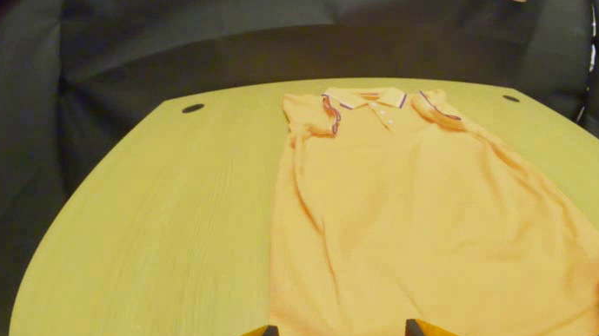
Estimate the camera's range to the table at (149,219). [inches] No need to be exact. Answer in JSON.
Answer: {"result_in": 12}
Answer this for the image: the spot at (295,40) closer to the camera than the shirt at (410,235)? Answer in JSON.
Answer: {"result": false}
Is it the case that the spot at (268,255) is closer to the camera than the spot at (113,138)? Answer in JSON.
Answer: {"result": true}
